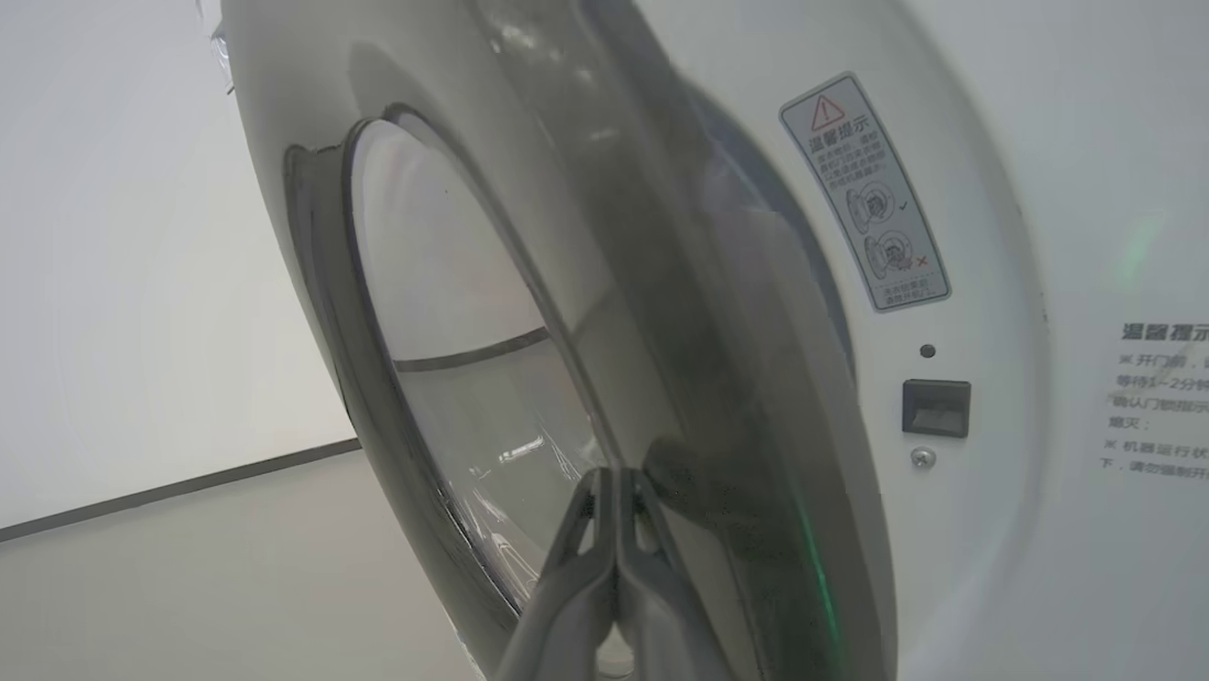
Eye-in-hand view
Report the longest visible dimension of the printed notice at 831,122. (Unit: centimeters) A rough figure will do. Leave out the unit.

8

Please compute the straight-line distance between the machine at 836,257 and the printed notice at 831,122. (Unit: centimeters) A rough figure will do. Leave out the unit.

5

